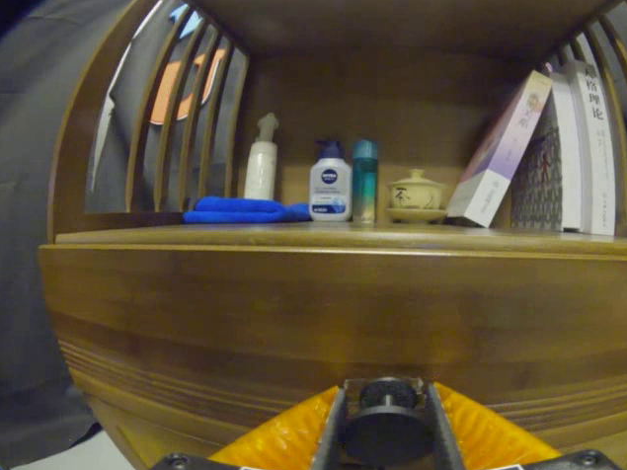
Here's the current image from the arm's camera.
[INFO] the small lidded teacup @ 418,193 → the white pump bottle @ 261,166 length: 23.7cm.
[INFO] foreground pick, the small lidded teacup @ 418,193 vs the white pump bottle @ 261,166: The small lidded teacup.
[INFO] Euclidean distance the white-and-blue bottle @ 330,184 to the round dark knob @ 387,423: 39.8cm.
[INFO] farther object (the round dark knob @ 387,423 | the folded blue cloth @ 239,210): The folded blue cloth.
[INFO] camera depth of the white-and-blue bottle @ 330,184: 46.1cm.
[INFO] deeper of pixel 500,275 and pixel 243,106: Pixel 243,106.
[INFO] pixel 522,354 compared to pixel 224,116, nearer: Pixel 522,354.
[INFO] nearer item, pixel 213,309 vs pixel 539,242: Pixel 539,242.
